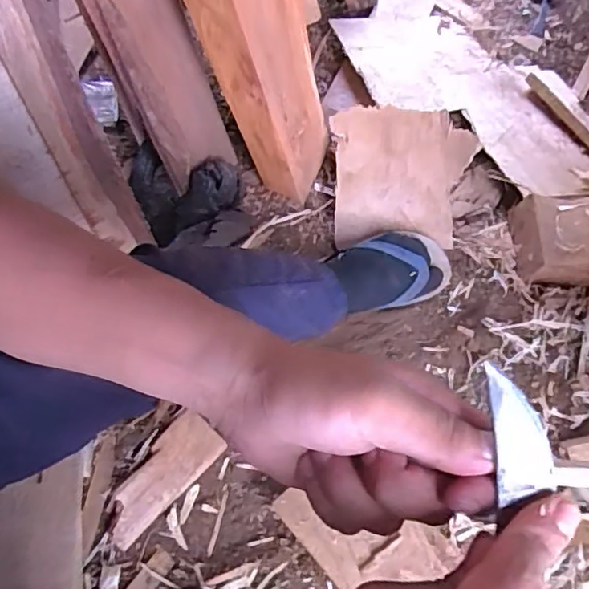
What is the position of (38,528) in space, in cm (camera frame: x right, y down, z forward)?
(-24.3, 22.1, 53.2)

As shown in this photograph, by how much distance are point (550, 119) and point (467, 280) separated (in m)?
0.376

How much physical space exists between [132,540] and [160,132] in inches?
18.87

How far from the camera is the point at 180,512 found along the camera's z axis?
66.3 cm

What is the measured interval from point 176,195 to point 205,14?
26.4 cm

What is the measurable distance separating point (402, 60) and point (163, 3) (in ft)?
1.610

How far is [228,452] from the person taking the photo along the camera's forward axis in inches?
27.70

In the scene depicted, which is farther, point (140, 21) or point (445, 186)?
point (445, 186)

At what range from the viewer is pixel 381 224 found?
2.703 feet

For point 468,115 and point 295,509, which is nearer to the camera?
point 295,509

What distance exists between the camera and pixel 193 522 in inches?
26.37

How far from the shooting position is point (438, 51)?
1.025m

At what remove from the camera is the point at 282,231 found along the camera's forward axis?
84.4cm

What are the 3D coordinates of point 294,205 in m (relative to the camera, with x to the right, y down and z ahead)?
(-0.001, -0.136, 0.846)

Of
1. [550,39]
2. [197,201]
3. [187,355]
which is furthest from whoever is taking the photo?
[550,39]

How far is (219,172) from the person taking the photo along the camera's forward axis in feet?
2.489

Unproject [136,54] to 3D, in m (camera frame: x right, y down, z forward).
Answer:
(-0.178, -0.269, 0.614)

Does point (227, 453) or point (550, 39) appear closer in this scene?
point (227, 453)

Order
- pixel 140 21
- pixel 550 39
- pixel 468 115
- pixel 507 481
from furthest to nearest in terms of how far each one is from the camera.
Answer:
1. pixel 550 39
2. pixel 468 115
3. pixel 140 21
4. pixel 507 481

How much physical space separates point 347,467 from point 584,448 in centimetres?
59.4

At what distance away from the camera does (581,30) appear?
115.3cm

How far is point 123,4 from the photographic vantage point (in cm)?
57.2

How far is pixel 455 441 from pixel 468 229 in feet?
2.205
